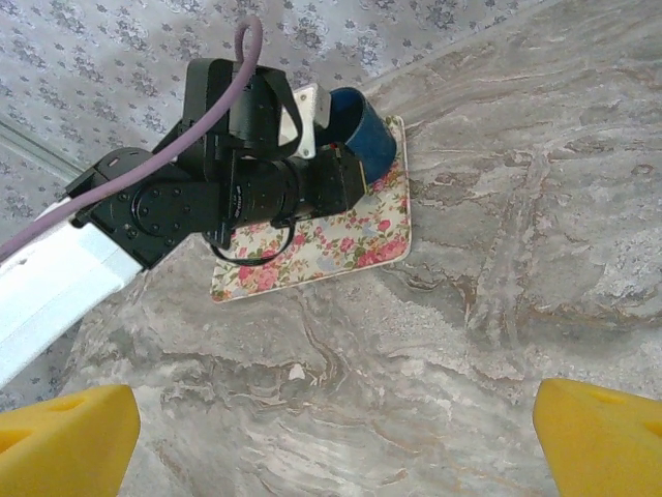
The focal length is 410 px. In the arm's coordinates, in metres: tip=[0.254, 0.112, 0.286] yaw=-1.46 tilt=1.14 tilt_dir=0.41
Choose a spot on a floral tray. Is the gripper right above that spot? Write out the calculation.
Floral tray: pixel (366, 237)
Spot straight below the gripper: (546, 484)
Offset right in the picture ≈ -0.118 m
Offset up in the picture ≈ 0.254 m
Picture right, in the arm's axes = (cos(yaw), sin(yaw)) = (cos(-1.46), sin(-1.46)) = (0.111, -0.994)
Picture up, in the arm's axes = (-sin(yaw), cos(yaw)) = (0.994, 0.111)
Move = offset right × picture right + offset up × picture up = -0.118 × (0.111, -0.994) + 0.254 × (0.994, 0.111) = (0.239, 0.145) m
Goal = tip + move = (0.254, 0.112) + (0.239, 0.145) = (0.493, 0.257) m
Distance to move = √(0.239² + 0.145²) = 0.280 m
Lined up (within 0.02 m)? 0.280 ≥ 0.02, so no
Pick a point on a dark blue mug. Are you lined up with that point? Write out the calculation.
Dark blue mug: pixel (375, 149)
Spot straight below the gripper: (546, 484)
Offset right in the picture ≈ -0.075 m
Offset up in the picture ≈ 0.333 m
Picture right, in the arm's axes = (cos(yaw), sin(yaw)) = (cos(-1.46), sin(-1.46)) = (0.111, -0.994)
Picture up, in the arm's axes = (-sin(yaw), cos(yaw)) = (0.994, 0.111)
Move = offset right × picture right + offset up × picture up = -0.075 × (0.111, -0.994) + 0.333 × (0.994, 0.111) = (0.323, 0.112) m
Goal = tip + move = (0.254, 0.112) + (0.323, 0.112) = (0.577, 0.224) m
Distance to move = √(0.323² + 0.112²) = 0.342 m
Lined up (within 0.02 m)? 0.342 ≥ 0.02, so no
